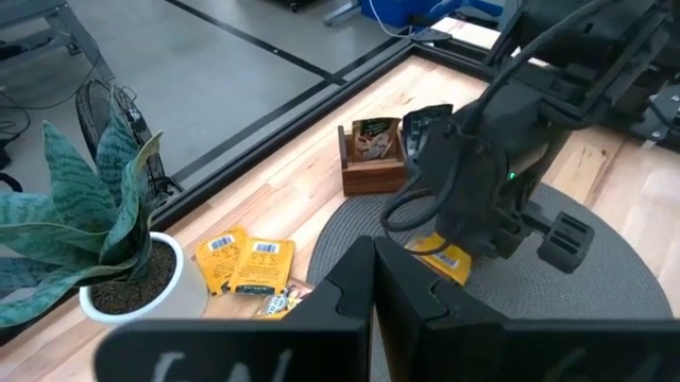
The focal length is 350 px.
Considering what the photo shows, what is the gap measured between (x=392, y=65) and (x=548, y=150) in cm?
45.6

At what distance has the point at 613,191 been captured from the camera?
44.9 cm

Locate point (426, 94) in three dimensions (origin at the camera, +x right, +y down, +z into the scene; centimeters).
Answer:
(14.7, -17.4, 60.3)

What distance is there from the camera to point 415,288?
0.071 m

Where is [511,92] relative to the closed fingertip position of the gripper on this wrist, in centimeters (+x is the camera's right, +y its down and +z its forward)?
(10.1, -8.6, 11.6)

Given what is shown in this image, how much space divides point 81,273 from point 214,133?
179.9cm

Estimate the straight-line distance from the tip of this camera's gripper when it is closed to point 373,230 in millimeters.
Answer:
321

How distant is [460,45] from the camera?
2.198 feet

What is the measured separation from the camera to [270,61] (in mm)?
2357

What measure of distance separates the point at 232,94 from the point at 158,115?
44.1 cm

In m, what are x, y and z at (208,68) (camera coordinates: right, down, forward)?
(-0.914, -0.859, 2.335)

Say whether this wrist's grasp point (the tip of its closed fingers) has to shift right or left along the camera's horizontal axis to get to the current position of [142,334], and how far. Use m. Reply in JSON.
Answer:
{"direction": "left", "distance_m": 0.031}

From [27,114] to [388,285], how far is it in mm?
2754

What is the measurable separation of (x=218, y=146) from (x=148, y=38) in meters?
1.543

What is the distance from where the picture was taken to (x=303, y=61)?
2335 mm

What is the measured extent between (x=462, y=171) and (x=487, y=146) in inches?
1.03

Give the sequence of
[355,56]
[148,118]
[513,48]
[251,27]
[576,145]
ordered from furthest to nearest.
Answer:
[251,27] > [355,56] > [148,118] > [576,145] > [513,48]

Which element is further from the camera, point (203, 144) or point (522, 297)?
point (203, 144)

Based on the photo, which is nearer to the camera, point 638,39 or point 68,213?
point 638,39

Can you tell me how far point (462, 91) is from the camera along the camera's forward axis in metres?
0.605

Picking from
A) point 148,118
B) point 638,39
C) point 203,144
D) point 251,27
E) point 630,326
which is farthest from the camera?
point 251,27

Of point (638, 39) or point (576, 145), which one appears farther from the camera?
point (576, 145)

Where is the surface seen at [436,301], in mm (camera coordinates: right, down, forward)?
(18, 20, 65)

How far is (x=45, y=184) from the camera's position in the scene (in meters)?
1.655

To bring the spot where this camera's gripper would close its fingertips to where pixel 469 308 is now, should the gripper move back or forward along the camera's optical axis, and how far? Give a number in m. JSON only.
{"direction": "back", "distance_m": 0.047}

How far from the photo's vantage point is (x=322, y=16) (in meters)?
2.755

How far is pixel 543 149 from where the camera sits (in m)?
0.238
